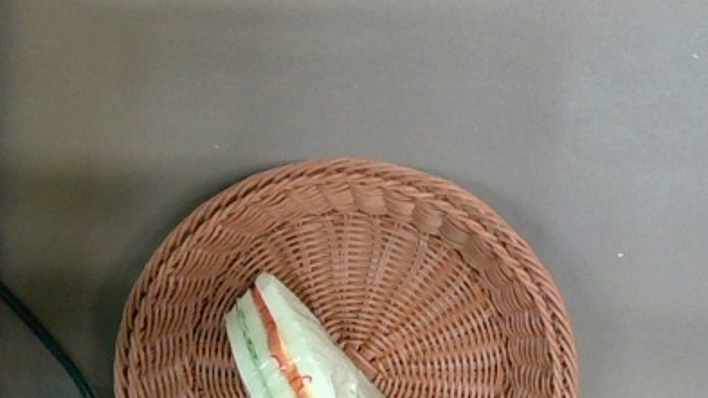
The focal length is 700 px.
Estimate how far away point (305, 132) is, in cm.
47.3
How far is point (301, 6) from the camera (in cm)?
46.1
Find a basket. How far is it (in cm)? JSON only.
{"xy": [435, 298], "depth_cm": 47.3}
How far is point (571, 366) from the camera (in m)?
0.44
